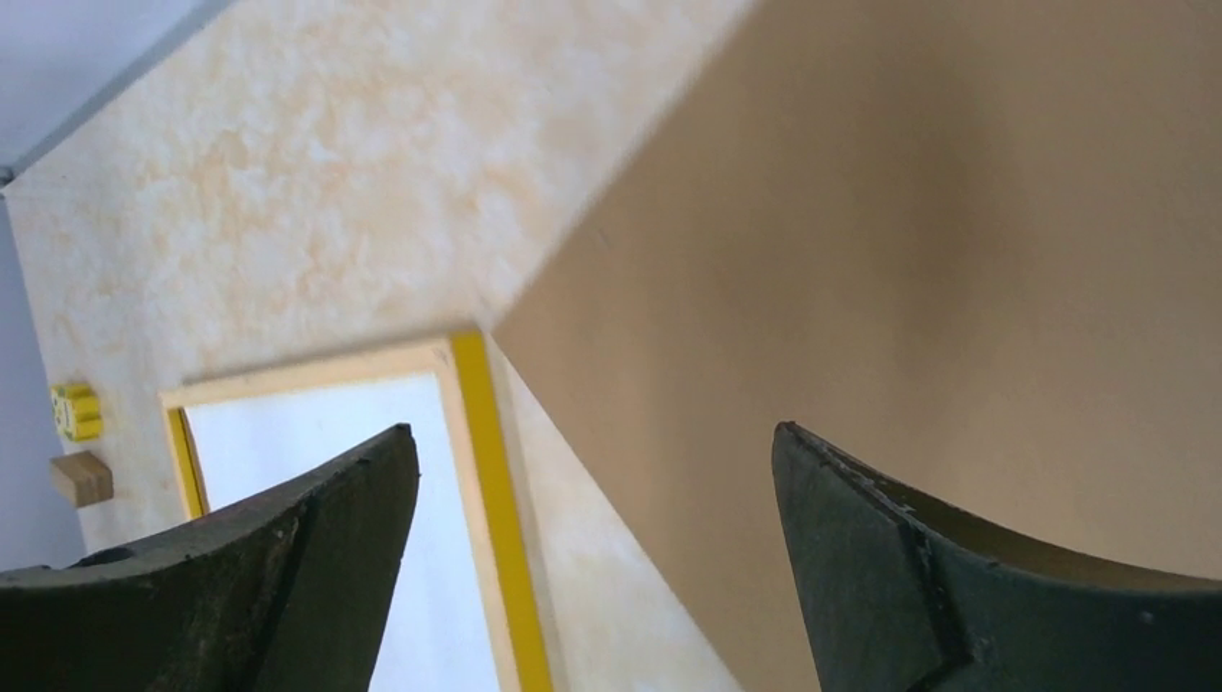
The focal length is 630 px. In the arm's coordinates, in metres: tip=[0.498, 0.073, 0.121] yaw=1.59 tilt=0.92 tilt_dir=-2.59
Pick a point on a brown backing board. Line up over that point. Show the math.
Brown backing board: pixel (892, 255)
Going straight down, the gripper lands at: (745, 381)
Gap right in the image ≈ 0.049 m
Gap up in the image ≈ 0.045 m
Image right, in the arm's axes = (cos(yaw), sin(yaw)) = (cos(1.59), sin(1.59)) = (-0.019, 1.000)
Image up, in the arm's axes = (-sin(yaw), cos(yaw)) = (-1.000, -0.019)
Move = gap right * image right + gap up * image up = 0.049 * (-0.019, 1.000) + 0.045 * (-1.000, -0.019) = (-0.046, 0.048) m
New position = tip + move = (0.498, 0.073) + (-0.046, 0.048) = (0.452, 0.121) m
Length of the move = sqrt((-0.046)^2 + 0.048^2) = 0.066 m
Lined up before the move (within 0.02 m)? 0.066 >= 0.02, so no
